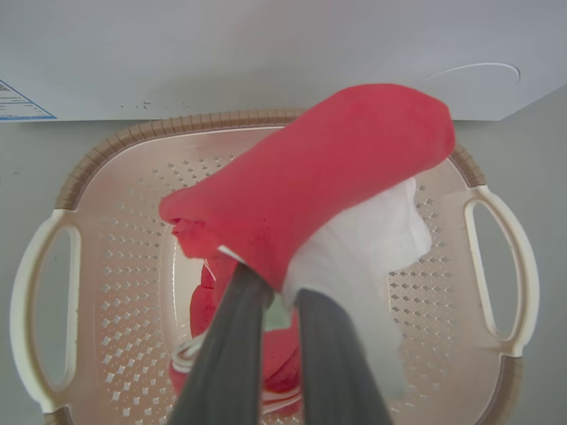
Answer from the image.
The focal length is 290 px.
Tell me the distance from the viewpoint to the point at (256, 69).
It's about 0.249 m away.
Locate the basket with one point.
(106, 236)
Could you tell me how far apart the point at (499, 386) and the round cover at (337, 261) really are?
I don't see a round cover.
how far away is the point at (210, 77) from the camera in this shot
Estimated at 0.256 m.
